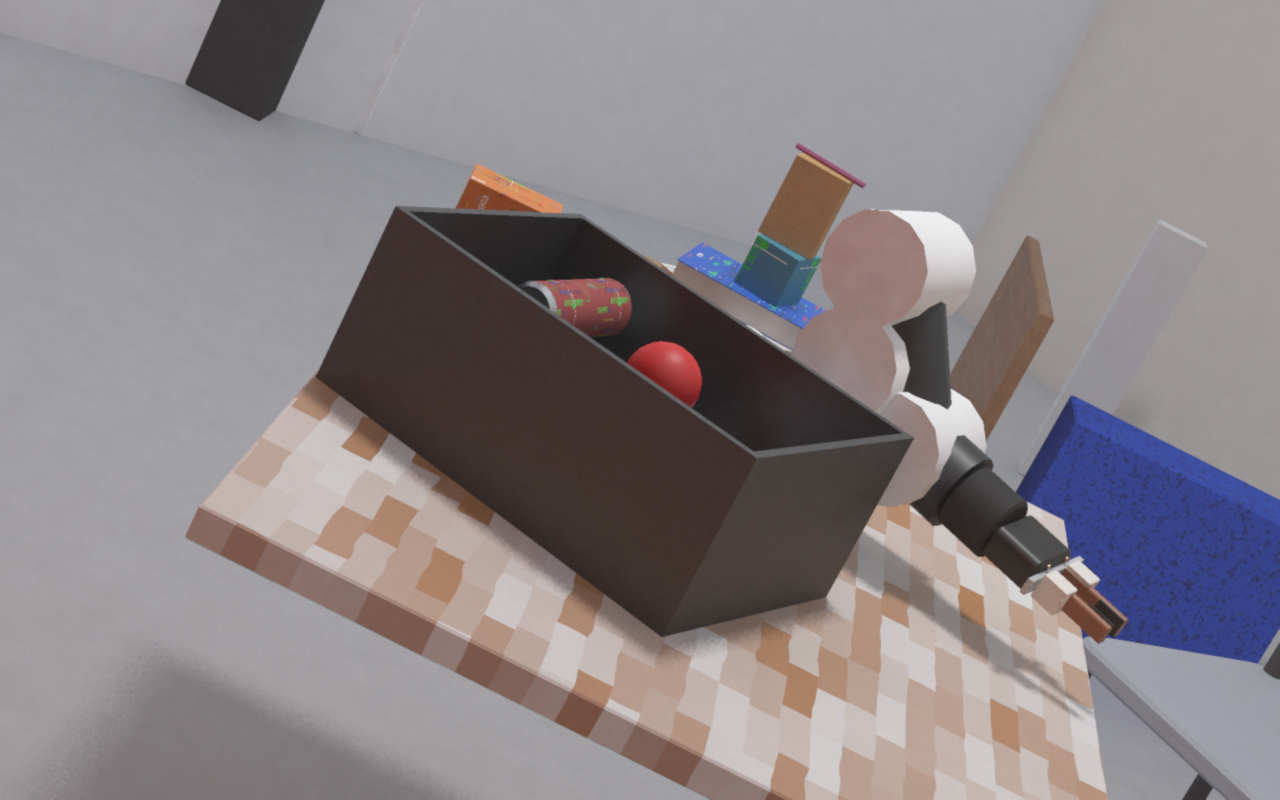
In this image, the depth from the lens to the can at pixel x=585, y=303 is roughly 2.27 m.
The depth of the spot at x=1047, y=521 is 2.85 m.
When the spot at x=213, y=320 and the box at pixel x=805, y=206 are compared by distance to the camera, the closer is the box at pixel x=805, y=206.
